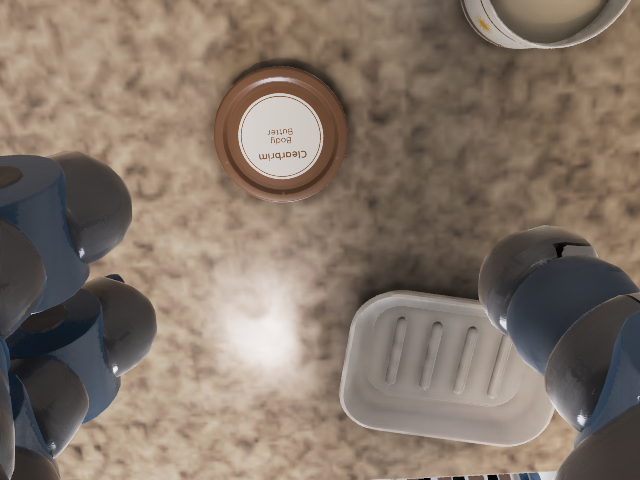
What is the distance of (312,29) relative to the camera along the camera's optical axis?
0.267m

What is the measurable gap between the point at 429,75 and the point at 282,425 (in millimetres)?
229

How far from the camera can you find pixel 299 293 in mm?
313

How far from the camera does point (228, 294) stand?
0.314 metres

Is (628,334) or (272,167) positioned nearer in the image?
(628,334)

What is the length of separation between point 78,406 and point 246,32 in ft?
0.711

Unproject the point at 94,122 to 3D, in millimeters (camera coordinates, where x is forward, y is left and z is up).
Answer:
(284, 120, 63)

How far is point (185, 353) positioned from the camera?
0.327 m

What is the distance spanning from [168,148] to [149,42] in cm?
5.4

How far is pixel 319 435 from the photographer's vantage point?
344mm

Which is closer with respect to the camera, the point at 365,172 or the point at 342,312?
the point at 365,172

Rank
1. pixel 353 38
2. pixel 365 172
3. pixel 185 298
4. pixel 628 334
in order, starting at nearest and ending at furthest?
1. pixel 628 334
2. pixel 353 38
3. pixel 365 172
4. pixel 185 298

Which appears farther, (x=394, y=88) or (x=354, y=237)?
(x=354, y=237)

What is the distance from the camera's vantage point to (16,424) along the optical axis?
8.4 centimetres

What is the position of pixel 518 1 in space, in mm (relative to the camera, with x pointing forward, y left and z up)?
(232, -86, 104)

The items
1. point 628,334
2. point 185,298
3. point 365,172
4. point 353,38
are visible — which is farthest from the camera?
point 185,298

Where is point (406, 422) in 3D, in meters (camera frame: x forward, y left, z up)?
(0.317, -0.051, -0.108)

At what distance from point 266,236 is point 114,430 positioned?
168 mm

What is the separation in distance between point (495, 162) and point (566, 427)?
17.9 centimetres

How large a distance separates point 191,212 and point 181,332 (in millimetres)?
76

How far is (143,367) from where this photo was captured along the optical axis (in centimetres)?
33.1

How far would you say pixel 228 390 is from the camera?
0.335m

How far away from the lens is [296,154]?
0.280m
